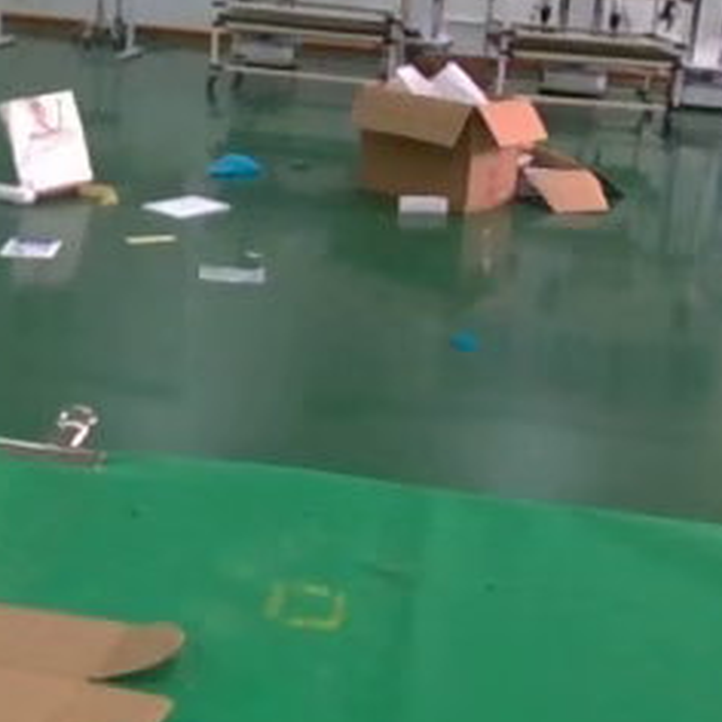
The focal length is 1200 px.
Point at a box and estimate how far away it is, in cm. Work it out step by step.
Position in the image: (423, 148)
Endpoints: (359, 142), (517, 157)
Span in pixels = √((517 - 359)² + (157 - 142)²) = 159 px
Physical span ≈ 57.8 cm
Distance from the camera = focal length · physical span / span in pixels = 1200 · 57.8 / 159 = 436.2 cm
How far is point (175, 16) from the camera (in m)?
6.033
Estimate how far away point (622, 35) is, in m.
5.668
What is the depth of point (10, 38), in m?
6.257
